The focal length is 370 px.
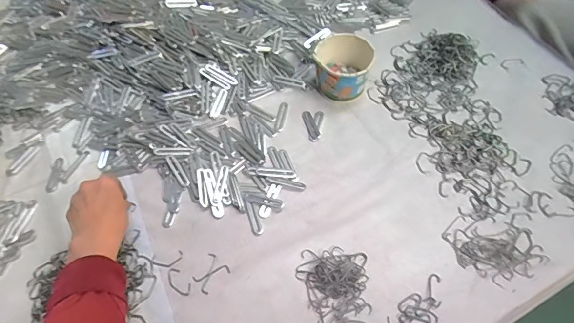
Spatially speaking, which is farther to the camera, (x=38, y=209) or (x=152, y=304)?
(x=38, y=209)

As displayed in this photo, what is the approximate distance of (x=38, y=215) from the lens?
1.718ft

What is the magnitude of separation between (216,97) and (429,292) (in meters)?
0.43

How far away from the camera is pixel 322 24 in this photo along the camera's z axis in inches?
28.15

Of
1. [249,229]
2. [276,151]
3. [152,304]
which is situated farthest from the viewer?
[276,151]

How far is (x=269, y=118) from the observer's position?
0.61 m

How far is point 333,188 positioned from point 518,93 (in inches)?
14.03

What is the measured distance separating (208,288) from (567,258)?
17.94 inches

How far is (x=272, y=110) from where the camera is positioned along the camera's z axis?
616mm

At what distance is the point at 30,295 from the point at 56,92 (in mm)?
350

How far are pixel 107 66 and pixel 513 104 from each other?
0.68 meters

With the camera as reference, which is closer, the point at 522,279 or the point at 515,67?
the point at 522,279

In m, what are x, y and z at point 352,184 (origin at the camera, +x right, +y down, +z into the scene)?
(0.095, 0.033, 0.544)

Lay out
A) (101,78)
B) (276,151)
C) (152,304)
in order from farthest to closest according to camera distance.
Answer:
1. (101,78)
2. (276,151)
3. (152,304)

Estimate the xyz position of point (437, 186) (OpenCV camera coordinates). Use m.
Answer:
(0.214, 0.036, 0.531)

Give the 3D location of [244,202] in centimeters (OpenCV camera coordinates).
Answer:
(-6.0, 5.7, 52.3)

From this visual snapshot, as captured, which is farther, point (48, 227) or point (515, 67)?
point (515, 67)

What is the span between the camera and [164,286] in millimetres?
469

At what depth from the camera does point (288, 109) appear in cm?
61.5

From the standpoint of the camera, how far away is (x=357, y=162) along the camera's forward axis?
55.9 centimetres

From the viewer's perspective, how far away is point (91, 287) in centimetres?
33.5

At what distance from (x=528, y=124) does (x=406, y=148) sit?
0.20m

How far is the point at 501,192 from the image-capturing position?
528 mm
